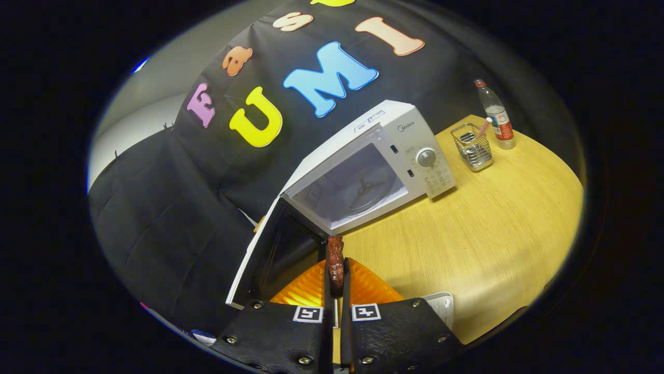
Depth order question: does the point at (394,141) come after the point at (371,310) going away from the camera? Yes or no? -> Yes.
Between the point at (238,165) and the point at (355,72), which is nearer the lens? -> The point at (355,72).
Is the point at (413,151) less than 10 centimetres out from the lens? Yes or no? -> No.
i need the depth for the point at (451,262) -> 23.2 centimetres.
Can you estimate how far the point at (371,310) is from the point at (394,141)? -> 30.4 centimetres.
